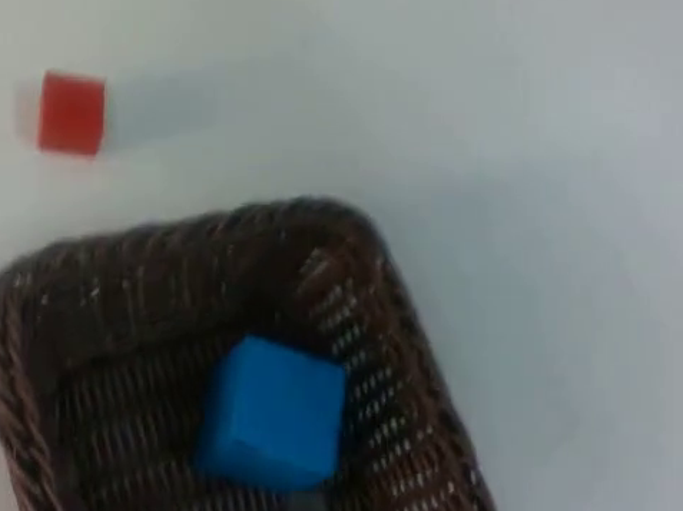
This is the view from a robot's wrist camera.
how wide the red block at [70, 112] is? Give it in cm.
3 centimetres
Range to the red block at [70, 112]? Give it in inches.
17 inches
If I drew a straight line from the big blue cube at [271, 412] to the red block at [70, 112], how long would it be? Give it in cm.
18 centimetres
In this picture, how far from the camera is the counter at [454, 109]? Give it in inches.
21 inches
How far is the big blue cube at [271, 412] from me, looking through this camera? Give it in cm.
36 centimetres
